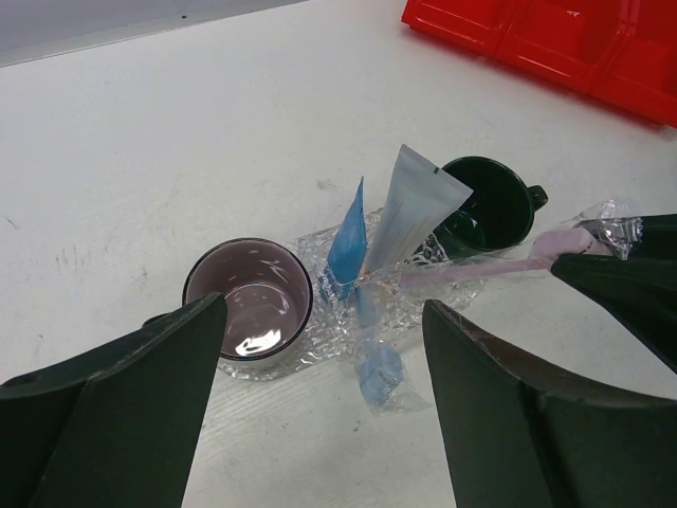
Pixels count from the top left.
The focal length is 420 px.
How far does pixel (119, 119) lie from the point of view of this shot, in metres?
I'd say 0.433 metres.
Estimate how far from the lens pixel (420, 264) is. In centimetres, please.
The depth is 32.4 centimetres.
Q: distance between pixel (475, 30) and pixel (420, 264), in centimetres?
They're about 33.3 centimetres apart.
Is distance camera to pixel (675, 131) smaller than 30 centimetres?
No
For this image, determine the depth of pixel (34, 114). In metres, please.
The camera is 0.423 metres from pixel (34, 114).
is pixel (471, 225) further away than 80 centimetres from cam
No
